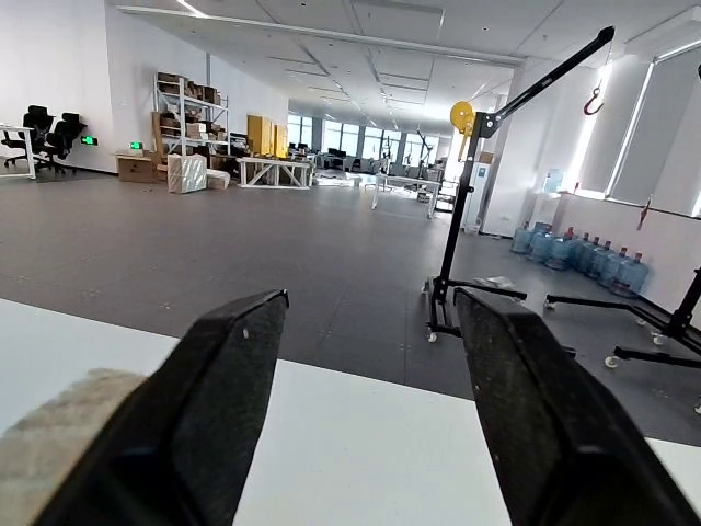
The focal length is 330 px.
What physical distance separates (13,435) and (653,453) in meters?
0.485

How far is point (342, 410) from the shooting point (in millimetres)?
412

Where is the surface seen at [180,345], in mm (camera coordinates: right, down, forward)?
(-35, 13, 66)

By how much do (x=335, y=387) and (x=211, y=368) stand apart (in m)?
0.408

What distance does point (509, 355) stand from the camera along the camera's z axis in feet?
0.222

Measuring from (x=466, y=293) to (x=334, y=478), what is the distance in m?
0.307

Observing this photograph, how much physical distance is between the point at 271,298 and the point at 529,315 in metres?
0.064

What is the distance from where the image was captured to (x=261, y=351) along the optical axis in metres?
0.084

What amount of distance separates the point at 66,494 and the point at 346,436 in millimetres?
363

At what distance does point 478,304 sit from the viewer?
3.28 inches

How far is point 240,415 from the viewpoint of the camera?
7.3 cm

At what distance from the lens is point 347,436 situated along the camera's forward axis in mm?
375

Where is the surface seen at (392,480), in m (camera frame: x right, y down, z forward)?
(0.034, 0.201, 0.334)

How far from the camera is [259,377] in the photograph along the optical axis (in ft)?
0.275

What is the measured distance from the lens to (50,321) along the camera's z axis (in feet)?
1.644

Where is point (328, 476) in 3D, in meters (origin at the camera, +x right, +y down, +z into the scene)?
(-0.030, 0.194, 0.329)

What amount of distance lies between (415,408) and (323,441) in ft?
0.425

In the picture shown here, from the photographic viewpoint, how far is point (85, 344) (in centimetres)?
46.3
